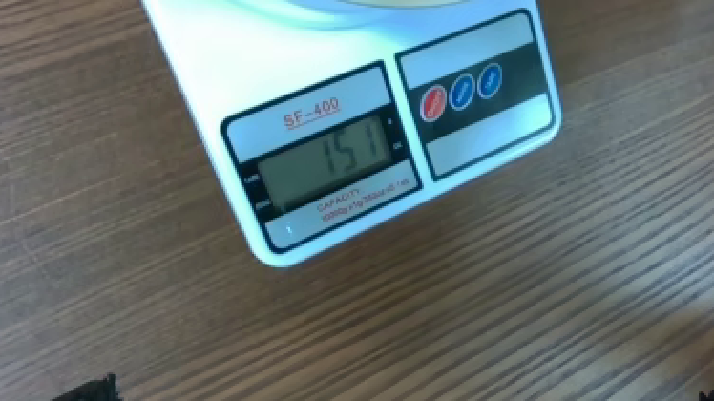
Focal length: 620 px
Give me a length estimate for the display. 0.050 metres
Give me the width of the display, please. 0.021 metres
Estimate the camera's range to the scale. 0.243 metres
